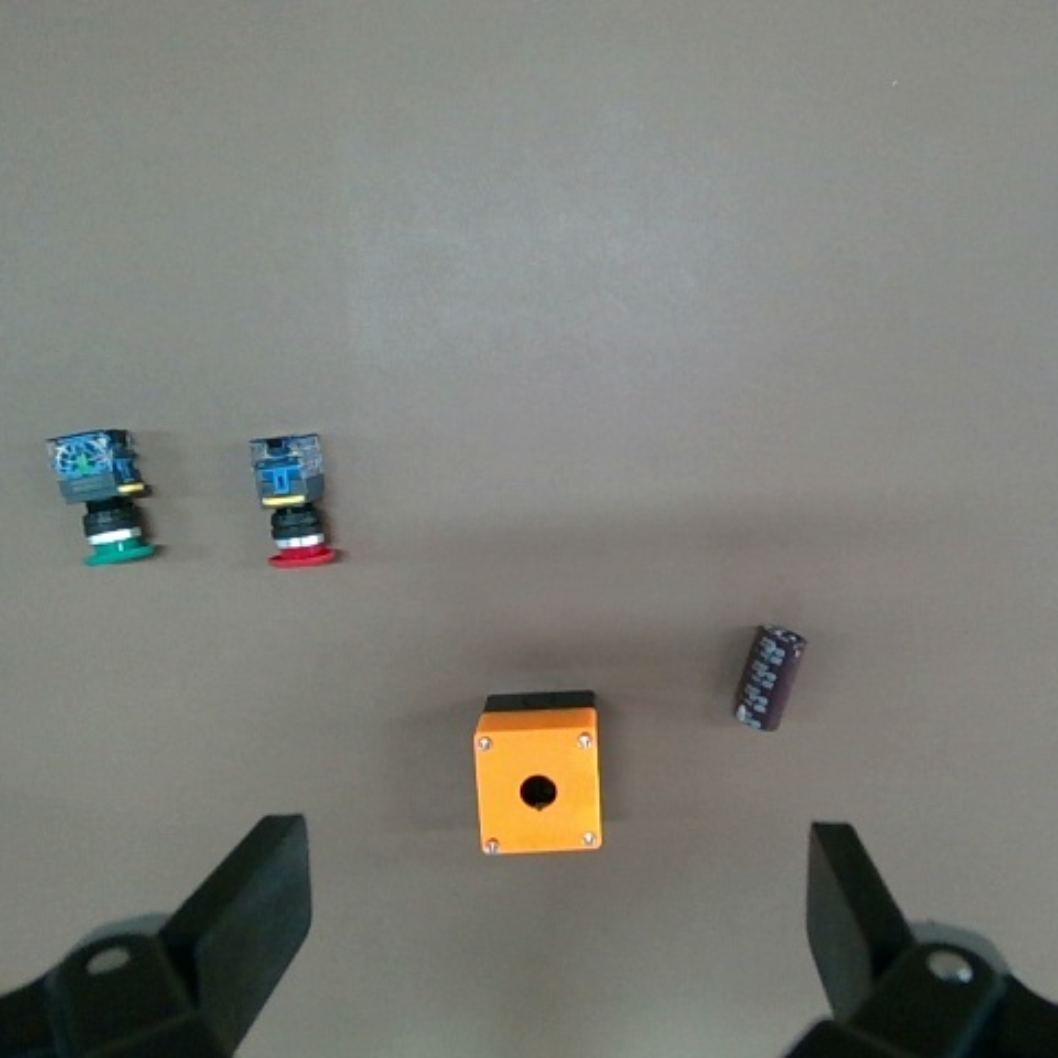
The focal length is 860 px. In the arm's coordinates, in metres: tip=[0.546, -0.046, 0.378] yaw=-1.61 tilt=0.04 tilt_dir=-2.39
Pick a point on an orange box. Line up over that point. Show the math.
Orange box: at (536, 739)
Where the gripper would land: (581, 539)
Error right in the image ≈ -0.028 m
Error up in the image ≈ -0.110 m
Image right, in the arm's axes = (cos(yaw), sin(yaw)) = (cos(-1.61), sin(-1.61)) = (-0.039, -0.999)
Image up, in the arm's axes = (-sin(yaw), cos(yaw)) = (0.999, -0.039)
Move = error right × image right + error up × image up = -0.028 × (-0.039, -0.999) + (-0.110) × (0.999, -0.039) = (-0.109, 0.032) m
New position = tip + move = (0.546, -0.046) + (-0.109, 0.032) = (0.437, -0.014) m
Length of the move = √((-0.109)² + 0.032²) = 0.114 m
Lined up before the move (within 0.02 m)? 0.114 ≥ 0.02, so no
